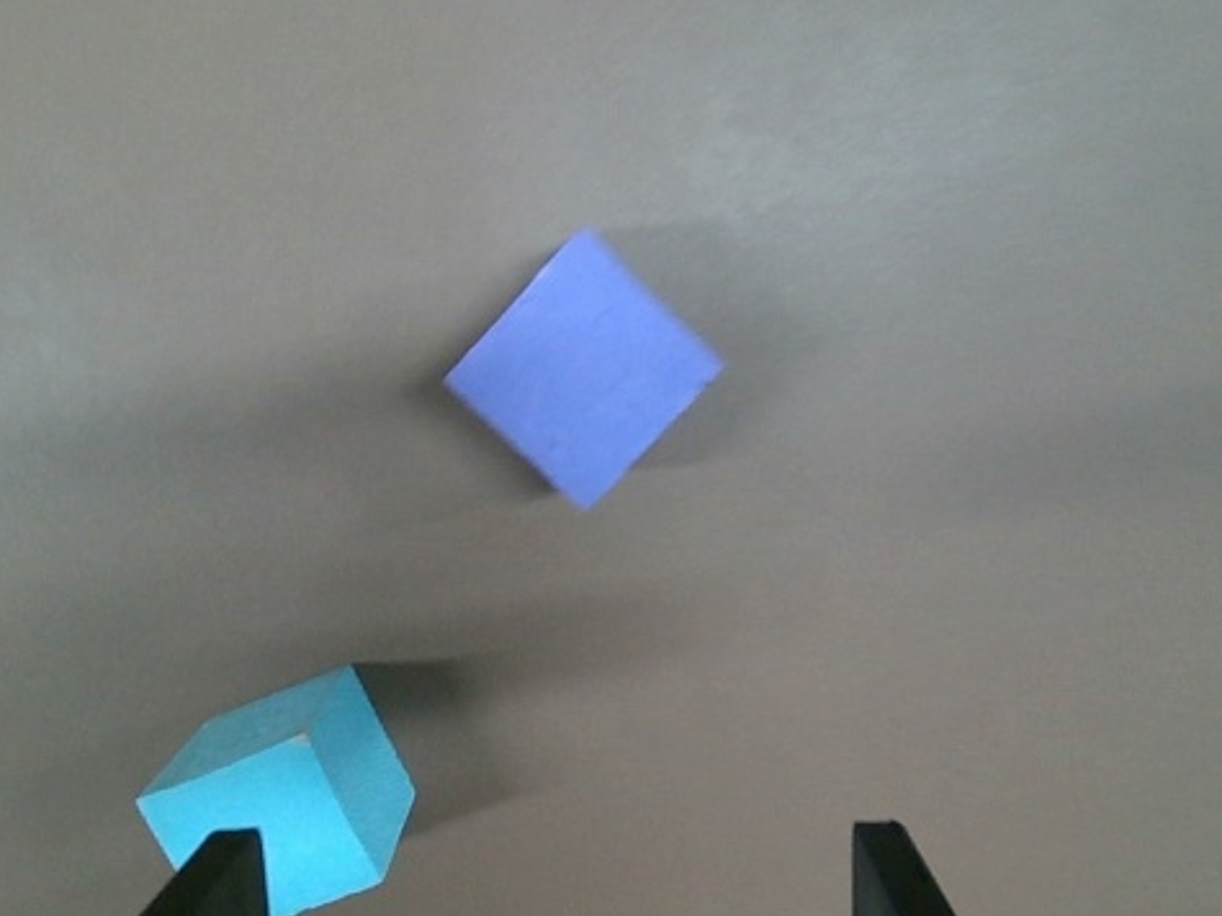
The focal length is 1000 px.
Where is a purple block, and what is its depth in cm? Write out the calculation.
Location: (585, 369)
Edge pixels: (513, 448), (654, 295)
Span in pixels = √((654 − 513)² + (448 − 295)²) = 208 px
Real span ≈ 6.2 cm
Depth = focal length × real span ÷ span in pixels = 1000 × 6.2 ÷ 208 = 29.8 cm
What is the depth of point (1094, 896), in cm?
39.5
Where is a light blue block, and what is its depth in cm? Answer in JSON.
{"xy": [291, 793], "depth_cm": 31.5}
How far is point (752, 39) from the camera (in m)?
0.328
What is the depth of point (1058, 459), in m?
0.358
